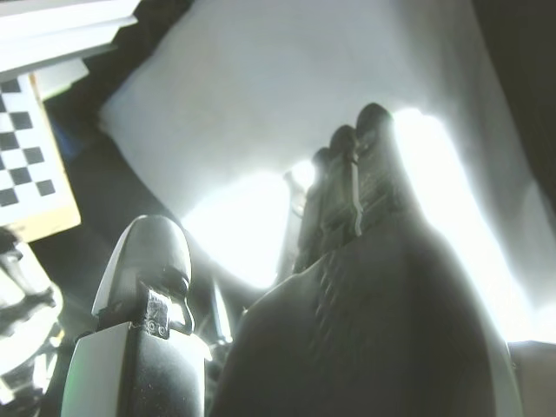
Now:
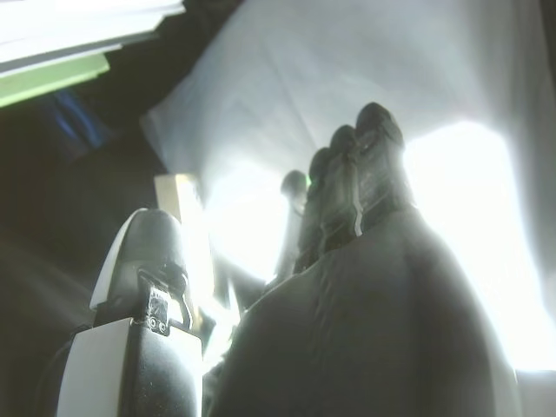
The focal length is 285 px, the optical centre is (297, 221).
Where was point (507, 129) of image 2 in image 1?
[444, 112]
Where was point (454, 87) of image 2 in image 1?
[391, 76]
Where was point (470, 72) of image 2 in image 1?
[403, 62]
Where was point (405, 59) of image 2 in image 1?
[345, 54]
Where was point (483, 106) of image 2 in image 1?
[419, 92]
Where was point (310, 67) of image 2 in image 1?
[263, 67]
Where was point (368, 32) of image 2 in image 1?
[310, 31]
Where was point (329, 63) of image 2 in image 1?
[279, 63]
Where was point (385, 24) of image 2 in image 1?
[323, 23]
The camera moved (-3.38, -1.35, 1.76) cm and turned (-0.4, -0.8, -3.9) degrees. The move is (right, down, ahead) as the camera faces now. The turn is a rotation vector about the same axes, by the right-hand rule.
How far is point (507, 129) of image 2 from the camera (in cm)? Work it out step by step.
Same point in image 1: (444, 112)
Lens distortion: small
Corrected for the turn = (444, 112) rotated by (0.4, 0.8, 3.9) degrees = (457, 119)
Disparity in x = 457 - 507 = -50 px
Pixels from centre = 457 - 297 = 160 px
Depth = (focal length × move right - pixels from centre × move ahead) / disparity = (285 × (-3.38) - 160 × 1.76) / (-50) = (-963.3 - 281.6) / (-50) = -1244.9 / (-50) = 24.9 cm
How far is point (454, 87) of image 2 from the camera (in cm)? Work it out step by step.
Same point in image 1: (391, 76)
Lens distortion: small
Corrected for the turn = (391, 76) rotated by (0.4, 0.8, 3.9) degrees = (406, 80)
Disparity in x = 406 - 454 = -48 px
Pixels from centre = 406 - 297 = 109 px
Depth = (focal length × move right - pixels from centre × move ahead) / disparity = (285 × (-3.38) - 109 × 1.76) / (-48) = (-963.3 - 191.84) / (-48) = -1155.14 / (-48) = 24.1 cm
